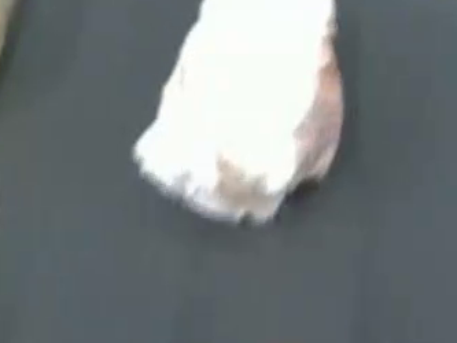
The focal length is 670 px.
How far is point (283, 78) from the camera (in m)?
0.210
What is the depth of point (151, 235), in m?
0.214
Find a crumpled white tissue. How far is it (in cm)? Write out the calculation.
Location: (250, 81)
Edge pixels: (186, 39), (343, 110)
Apparent size = sqrt((343 - 186)^2 + (110 - 39)^2) = 172 px
Real size: about 5.4 cm
Depth = focal length * real size / apparent size = 670 * 5.4 / 172 = 21.0 cm
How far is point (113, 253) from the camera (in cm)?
21.0
